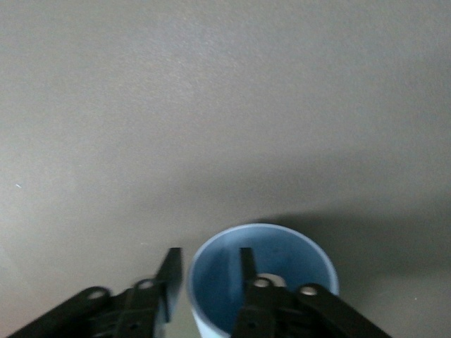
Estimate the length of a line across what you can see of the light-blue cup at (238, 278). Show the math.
Physical size ≈ 7.5 cm
Edge pixels: (190, 298), (319, 247)
Size in pixels = √((319 - 190)² + (298 - 247)²) = 139 px
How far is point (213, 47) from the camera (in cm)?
15.9
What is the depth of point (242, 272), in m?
0.134
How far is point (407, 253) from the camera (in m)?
0.155
